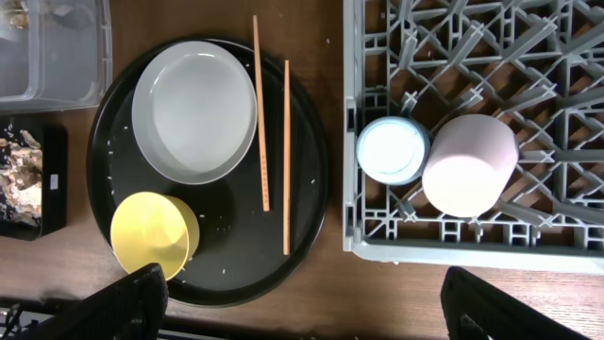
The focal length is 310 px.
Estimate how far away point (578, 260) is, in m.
0.296
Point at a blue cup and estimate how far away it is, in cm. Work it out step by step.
Position in the image: (392, 149)
Opposite edges: (358, 138), (426, 161)
Size in pixels = √((426 − 358)² + (161 − 138)²) = 72 px
Actual size ≈ 6.0 cm
Distance = focal length × actual size / size in pixels = 310 × 6.0 / 72 = 25.8 cm
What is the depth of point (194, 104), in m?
0.424
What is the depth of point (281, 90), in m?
0.393
